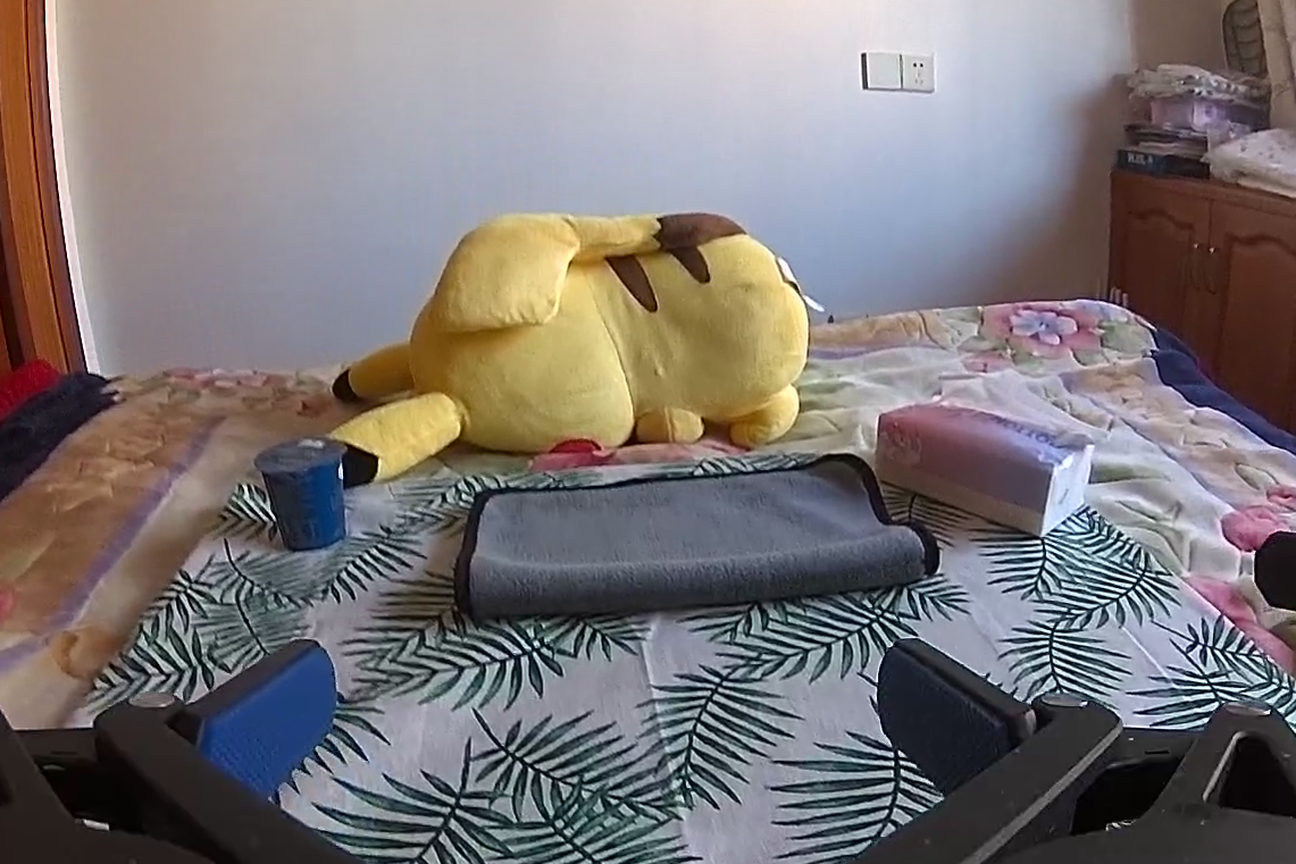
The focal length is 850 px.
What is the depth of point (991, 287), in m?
1.830
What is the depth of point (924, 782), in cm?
33.4
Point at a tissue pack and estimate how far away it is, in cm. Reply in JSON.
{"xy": [985, 466], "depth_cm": 56.8}
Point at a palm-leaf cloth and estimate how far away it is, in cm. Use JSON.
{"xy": [604, 743], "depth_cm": 37.9}
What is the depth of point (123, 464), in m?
0.707
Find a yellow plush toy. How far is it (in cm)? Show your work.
Pixel: (616, 370)
Edges: (562, 214), (581, 444)
Apparent size = sqrt((581 - 562)^2 + (444 - 214)^2) = 231 px
Physical size: about 22.0 cm
Distance from the camera = focal length * physical size / apparent size = 850 * 22.0 / 231 = 81.0 cm
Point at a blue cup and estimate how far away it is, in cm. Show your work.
Pixel: (306, 500)
Edges: (299, 441), (303, 552)
Apparent size = sqrt((303 - 299)^2 + (552 - 441)^2) = 111 px
Physical size: about 8.0 cm
Distance from the camera = focal length * physical size / apparent size = 850 * 8.0 / 111 = 61.3 cm
